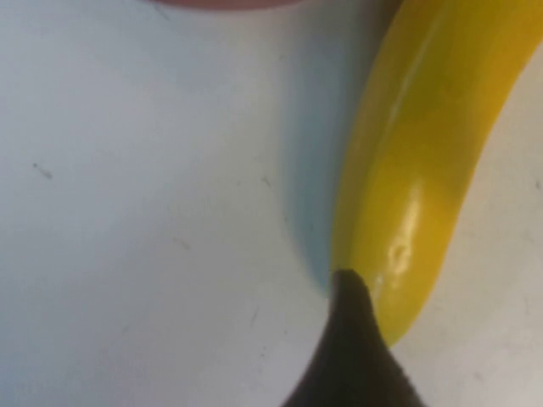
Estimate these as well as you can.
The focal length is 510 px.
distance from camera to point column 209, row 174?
19.4cm
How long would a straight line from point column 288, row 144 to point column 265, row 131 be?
1.0cm
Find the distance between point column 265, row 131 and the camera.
18.6cm
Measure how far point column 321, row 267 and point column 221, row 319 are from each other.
4.6cm
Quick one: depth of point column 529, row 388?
19.1cm
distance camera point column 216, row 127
18.9cm
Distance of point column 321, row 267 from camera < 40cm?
Yes
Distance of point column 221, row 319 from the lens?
20.6cm
